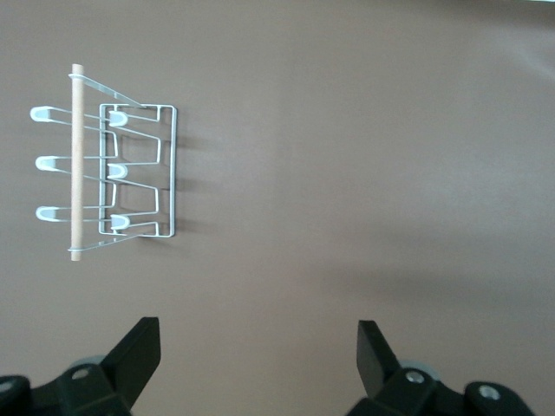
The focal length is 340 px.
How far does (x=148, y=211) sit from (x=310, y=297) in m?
0.33

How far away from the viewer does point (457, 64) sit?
55.4cm

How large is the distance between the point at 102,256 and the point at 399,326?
548 millimetres

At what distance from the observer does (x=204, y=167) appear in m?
0.59

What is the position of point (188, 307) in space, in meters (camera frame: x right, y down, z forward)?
(-0.166, 0.173, 0.609)

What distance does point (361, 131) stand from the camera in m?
0.57

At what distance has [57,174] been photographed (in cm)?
60.4

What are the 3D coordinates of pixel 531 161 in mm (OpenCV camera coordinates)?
(421, -84, 558)

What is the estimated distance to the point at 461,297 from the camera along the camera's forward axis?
0.58 meters

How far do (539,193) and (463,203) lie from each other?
126 mm

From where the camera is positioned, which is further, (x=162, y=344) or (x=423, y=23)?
(x=162, y=344)

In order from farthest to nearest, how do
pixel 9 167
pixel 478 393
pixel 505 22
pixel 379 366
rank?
pixel 9 167
pixel 505 22
pixel 379 366
pixel 478 393

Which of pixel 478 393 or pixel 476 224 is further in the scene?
pixel 476 224

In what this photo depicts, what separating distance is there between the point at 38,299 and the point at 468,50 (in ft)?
2.88

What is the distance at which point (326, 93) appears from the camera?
56.9 cm

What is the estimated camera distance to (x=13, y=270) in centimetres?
62.0

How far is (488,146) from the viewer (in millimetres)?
561
